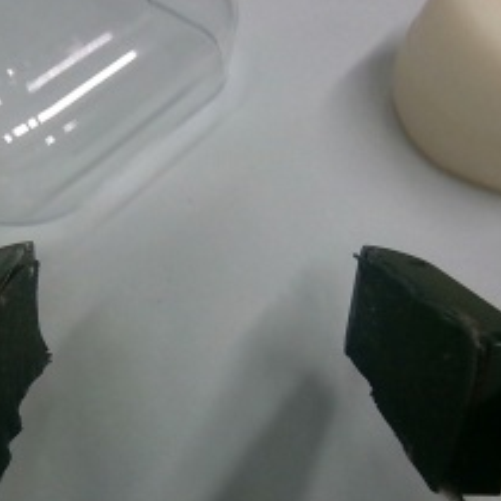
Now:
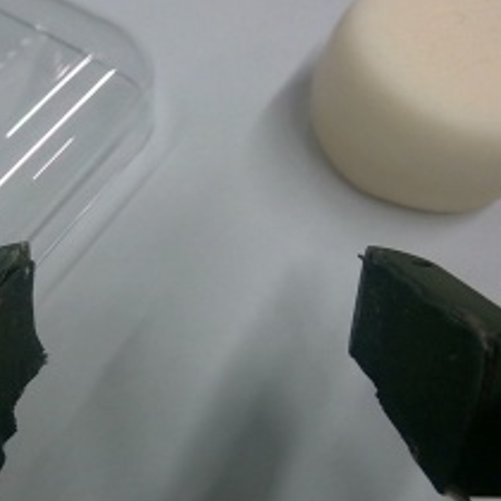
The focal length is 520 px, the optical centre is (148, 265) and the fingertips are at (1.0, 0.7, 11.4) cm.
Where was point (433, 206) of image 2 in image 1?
out of view
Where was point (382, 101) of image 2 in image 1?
[484, 59]
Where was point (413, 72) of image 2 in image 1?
out of view
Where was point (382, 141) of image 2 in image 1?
[478, 104]
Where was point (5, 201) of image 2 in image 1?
[70, 121]
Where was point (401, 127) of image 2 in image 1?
out of view
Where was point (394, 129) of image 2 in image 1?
[493, 90]
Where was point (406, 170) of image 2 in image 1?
[500, 140]
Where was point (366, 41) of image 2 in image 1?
out of view
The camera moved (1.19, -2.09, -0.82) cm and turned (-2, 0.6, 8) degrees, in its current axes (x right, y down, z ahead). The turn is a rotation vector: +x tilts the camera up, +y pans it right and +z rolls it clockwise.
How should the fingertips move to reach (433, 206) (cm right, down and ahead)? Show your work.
Same point in image 1: out of view, so can't triangulate
Estimated depth: about 13.7 cm
Right of the camera = (x - centre x) * depth / focal length = (433 - 148) * 13.7 / 520 = 7.5 cm
Down from the camera = (y - centre y) * depth / focal length = (206 - 265) * 13.7 / 520 = -1.6 cm
Offset = (right, down, depth) - fingertips = (7.5, -1.6, 13.7) - (1.0, 0.7, 11.4) = (6.5, -2.3, 2.3) cm
Between the fingers? no
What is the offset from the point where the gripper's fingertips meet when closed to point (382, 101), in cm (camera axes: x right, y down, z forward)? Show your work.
Same point in image 1: (484, 59)
Lens distortion: small
Corrected for the turn = (484, 59) rotated by (2, -0.6, -8) degrees = (448, -6)
Disparity in y = -6 - 101 = -107 px
Pixels from centre = -6 - 265 = -271 px
Depth = (focal length * move down - pixels from centre * move ahead) / disparity = (520 * (-2.09) - (-271) * (-0.82)) / (-107) = (-1086.8 - 222.22) / (-107) = -1309.02 / (-107) = 12.2 cm
Right of the camera = (x - centre x) * depth / focal length = (382 - 148) * 12.2 / 520 = 5.5 cm
Down from the camera = (y - centre y) * depth / focal length = (101 - 265) * 12.2 / 520 = -3.8 cm
Offset = (right, down, depth) - fingertips = (5.5, -3.8, 12.2) - (1.0, 0.7, 11.4) = (4.5, -4.5, 0.8) cm
Between the fingers? no
